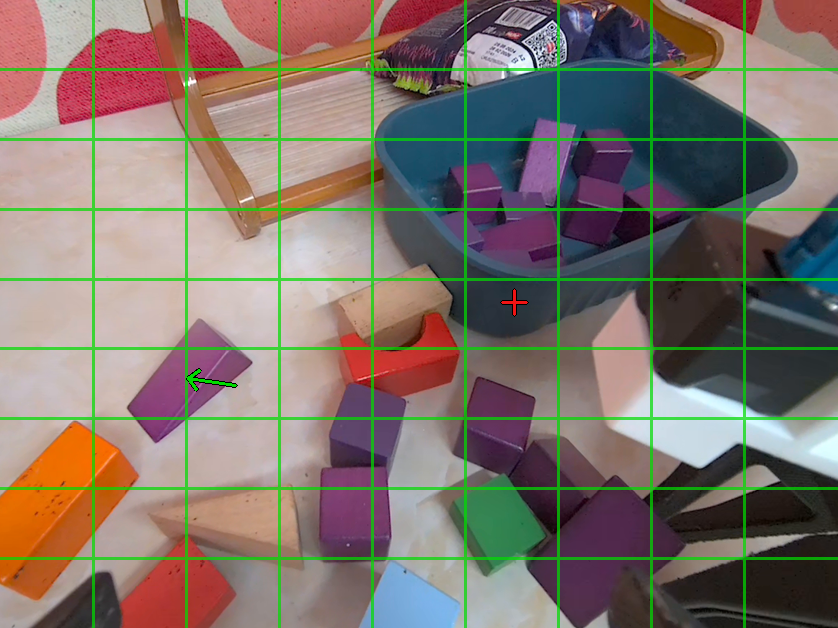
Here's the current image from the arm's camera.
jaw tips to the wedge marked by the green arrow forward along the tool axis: 151 mm.
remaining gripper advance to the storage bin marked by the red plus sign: 168 mm.
